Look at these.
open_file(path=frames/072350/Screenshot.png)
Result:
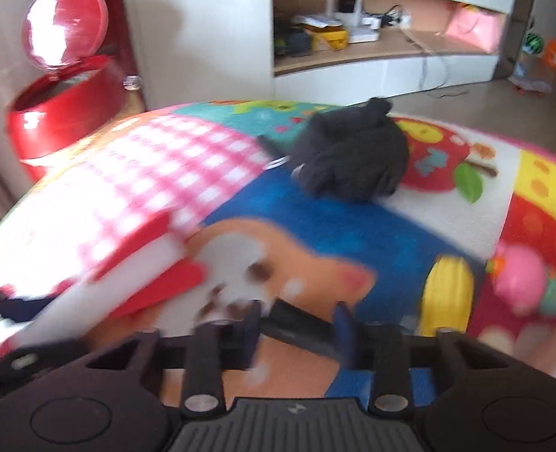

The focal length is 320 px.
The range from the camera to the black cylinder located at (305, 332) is 13.8 centimetres.
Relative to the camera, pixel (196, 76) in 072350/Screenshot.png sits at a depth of 95.6 centimetres.
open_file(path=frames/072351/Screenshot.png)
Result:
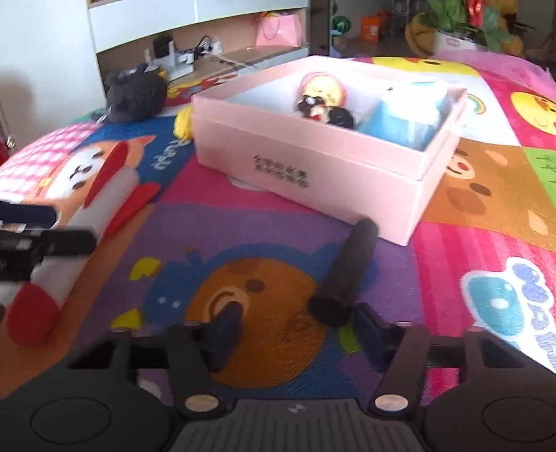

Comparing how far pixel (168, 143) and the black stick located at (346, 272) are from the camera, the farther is pixel (168, 143).
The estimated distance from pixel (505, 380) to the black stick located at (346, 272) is 11.6 centimetres.
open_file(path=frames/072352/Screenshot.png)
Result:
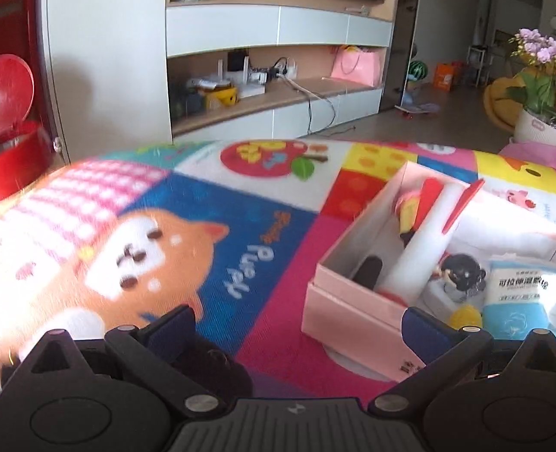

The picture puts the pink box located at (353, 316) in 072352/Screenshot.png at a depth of 18.6 centimetres.
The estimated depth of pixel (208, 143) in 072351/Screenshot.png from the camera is 27.3 centimetres.
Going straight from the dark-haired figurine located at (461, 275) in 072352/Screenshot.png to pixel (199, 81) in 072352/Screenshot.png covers 144.6 centimetres.
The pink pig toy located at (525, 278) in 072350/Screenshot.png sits 16.7 centimetres from the camera.
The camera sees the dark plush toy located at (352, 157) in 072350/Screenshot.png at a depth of 20.9 centimetres.
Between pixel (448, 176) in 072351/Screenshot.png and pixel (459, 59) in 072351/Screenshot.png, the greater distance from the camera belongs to pixel (459, 59) in 072351/Screenshot.png.
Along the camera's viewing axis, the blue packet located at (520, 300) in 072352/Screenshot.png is 18.2 centimetres out.
